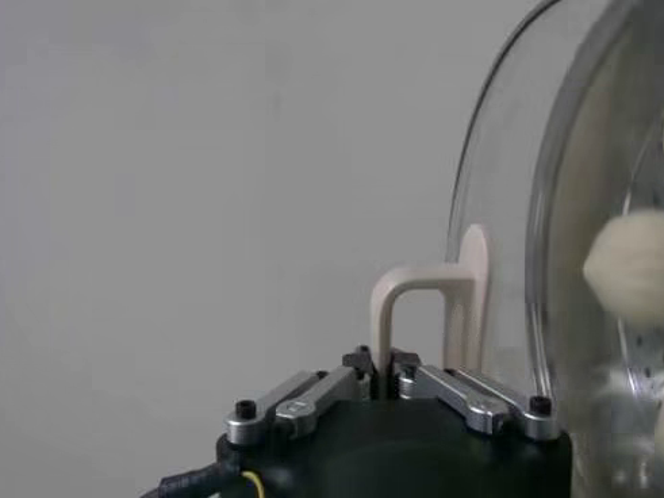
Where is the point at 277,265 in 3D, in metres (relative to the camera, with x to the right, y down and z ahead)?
(-0.065, 0.021, 0.543)

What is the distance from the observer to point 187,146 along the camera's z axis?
21.40 inches

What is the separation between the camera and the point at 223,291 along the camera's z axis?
55.6 centimetres

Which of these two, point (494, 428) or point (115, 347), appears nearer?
point (494, 428)

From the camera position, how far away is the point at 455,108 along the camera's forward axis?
0.496m

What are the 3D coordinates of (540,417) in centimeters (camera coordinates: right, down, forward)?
(7.1, 5.8, 14.8)

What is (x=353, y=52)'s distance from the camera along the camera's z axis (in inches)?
19.61

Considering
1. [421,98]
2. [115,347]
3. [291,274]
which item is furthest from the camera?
[115,347]

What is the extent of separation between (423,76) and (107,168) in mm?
395

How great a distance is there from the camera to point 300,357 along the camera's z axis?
556 mm

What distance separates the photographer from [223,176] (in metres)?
0.540

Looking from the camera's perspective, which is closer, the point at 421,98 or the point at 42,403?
the point at 421,98

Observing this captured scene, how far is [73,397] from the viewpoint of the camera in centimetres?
60.2

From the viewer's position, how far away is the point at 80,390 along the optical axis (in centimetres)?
59.9

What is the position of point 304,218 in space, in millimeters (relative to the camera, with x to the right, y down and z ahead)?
(-31, -36, 531)

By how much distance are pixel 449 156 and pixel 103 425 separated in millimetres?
563

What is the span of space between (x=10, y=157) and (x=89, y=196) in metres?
0.115

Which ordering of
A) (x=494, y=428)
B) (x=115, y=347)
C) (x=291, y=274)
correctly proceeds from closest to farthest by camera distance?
(x=494, y=428) → (x=291, y=274) → (x=115, y=347)

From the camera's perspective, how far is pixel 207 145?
0.539 m

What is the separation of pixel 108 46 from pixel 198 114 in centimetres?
13.4

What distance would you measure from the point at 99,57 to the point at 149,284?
0.279 m

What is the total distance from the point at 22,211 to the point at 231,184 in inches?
11.03

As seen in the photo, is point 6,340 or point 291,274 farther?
point 6,340
